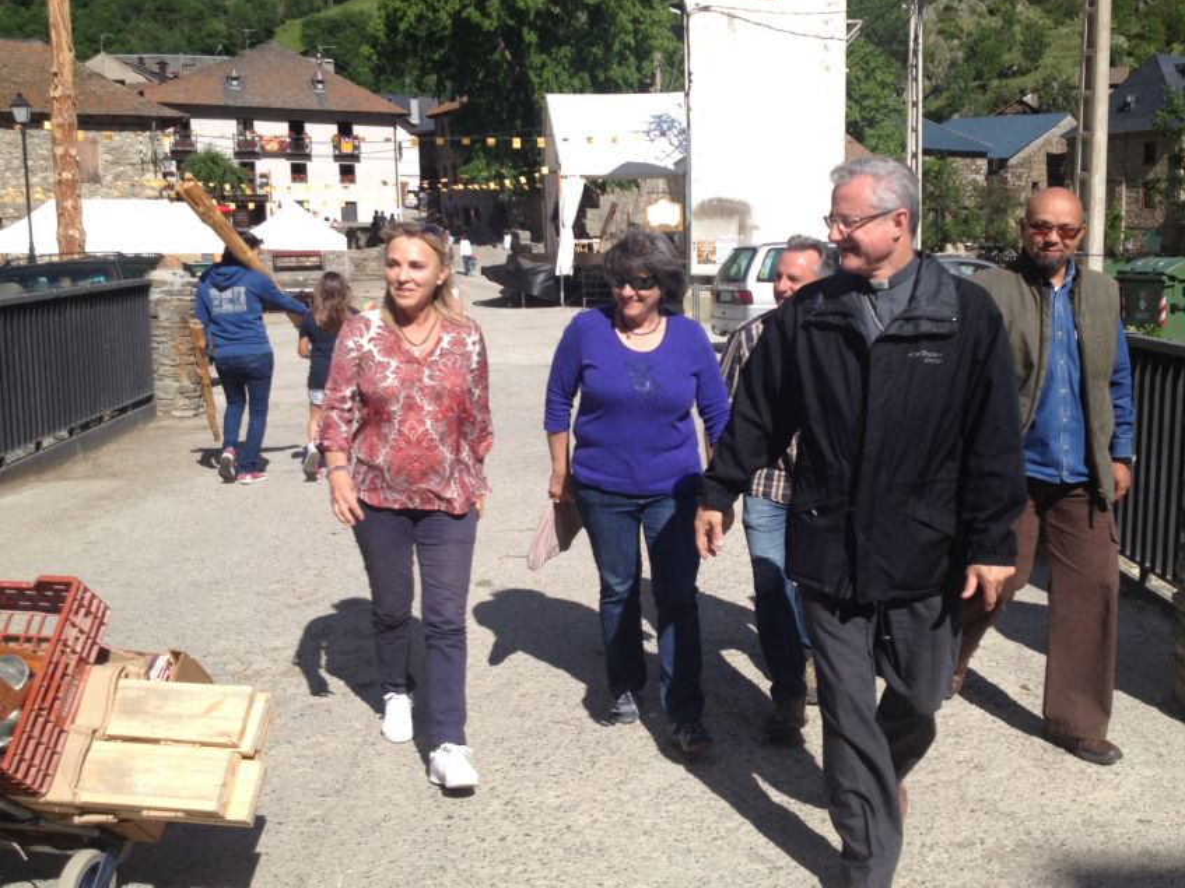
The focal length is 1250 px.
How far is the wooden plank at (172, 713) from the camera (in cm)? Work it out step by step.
Opposite edges: (111, 707), (248, 717)
Physical size: about 36.3 cm
Apparent size = sqrt((248 - 111)^2 + (717 - 707)^2) = 137 px
Distance from the camera = focal length * physical size / apparent size = 1250 * 36.3 / 137 = 331.2 cm
